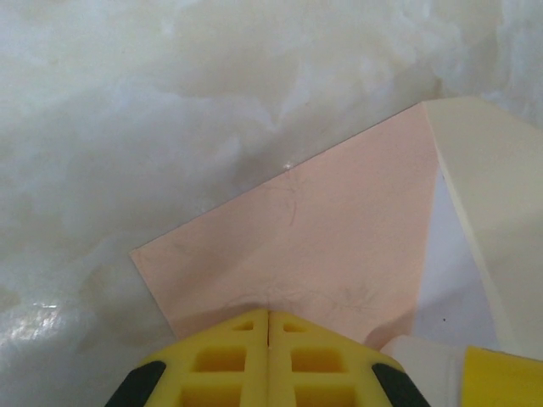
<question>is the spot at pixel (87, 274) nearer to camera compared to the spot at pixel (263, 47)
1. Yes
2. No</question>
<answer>1</answer>
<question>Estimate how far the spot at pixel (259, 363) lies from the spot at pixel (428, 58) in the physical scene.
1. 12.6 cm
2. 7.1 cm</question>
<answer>1</answer>
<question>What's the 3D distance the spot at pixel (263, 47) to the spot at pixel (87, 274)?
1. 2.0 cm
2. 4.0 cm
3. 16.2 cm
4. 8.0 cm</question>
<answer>4</answer>
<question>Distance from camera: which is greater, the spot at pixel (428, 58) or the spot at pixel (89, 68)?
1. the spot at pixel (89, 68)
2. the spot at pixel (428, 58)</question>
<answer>2</answer>
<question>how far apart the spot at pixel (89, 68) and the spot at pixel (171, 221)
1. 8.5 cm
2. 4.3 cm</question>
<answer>2</answer>
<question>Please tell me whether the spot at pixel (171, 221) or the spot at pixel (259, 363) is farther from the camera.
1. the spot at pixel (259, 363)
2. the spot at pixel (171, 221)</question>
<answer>2</answer>
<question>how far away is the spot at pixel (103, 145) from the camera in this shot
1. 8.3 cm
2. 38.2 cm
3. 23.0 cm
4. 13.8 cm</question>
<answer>1</answer>
